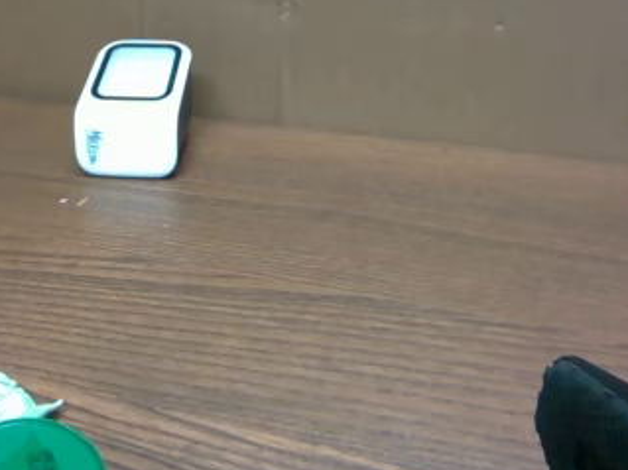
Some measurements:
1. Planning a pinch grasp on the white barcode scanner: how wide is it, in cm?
About 9.5cm across.
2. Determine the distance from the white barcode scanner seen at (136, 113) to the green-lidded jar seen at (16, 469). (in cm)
Roughly 36.2cm in a straight line.
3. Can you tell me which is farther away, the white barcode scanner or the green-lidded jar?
That's the white barcode scanner.
